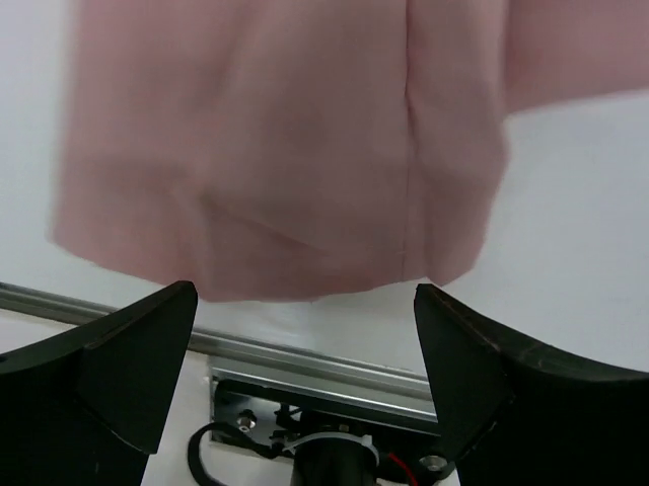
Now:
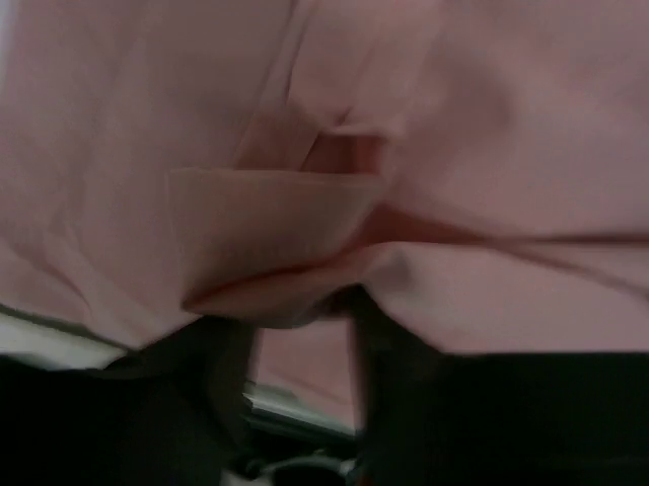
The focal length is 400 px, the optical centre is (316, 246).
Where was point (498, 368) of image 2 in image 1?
on the gripper
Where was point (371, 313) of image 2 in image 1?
on the gripper
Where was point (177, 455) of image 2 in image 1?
on the gripper
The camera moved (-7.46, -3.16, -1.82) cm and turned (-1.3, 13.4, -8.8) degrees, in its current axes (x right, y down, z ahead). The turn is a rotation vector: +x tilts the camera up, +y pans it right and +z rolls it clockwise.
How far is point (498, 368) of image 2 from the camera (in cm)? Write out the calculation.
Match in image 1: it moves with the camera, so can't triangulate
Depth by eye ~ 3.3 cm
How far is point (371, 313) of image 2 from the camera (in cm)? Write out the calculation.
Match in image 1: it moves with the camera, so can't triangulate
Depth by eye ~ 10.9 cm
